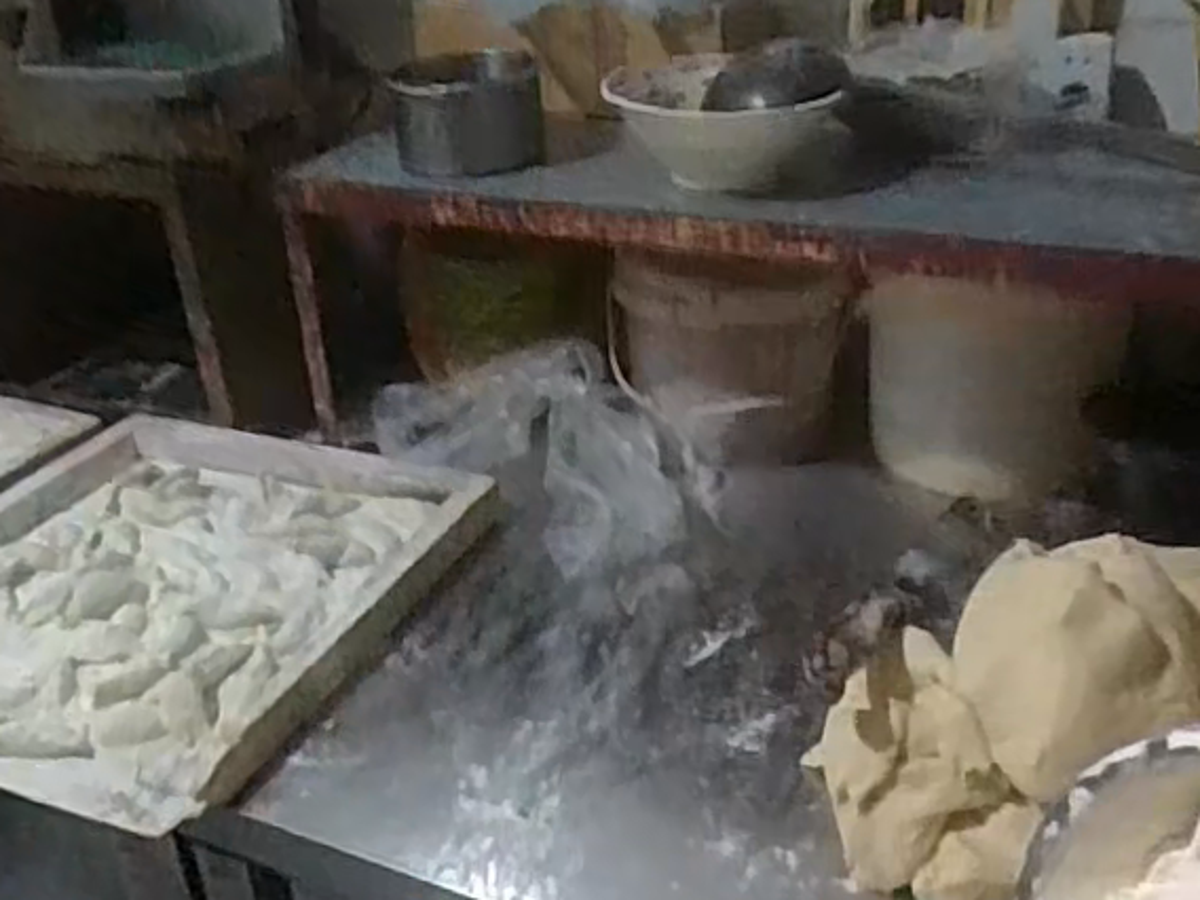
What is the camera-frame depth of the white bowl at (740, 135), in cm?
104.5
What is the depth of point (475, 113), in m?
1.092
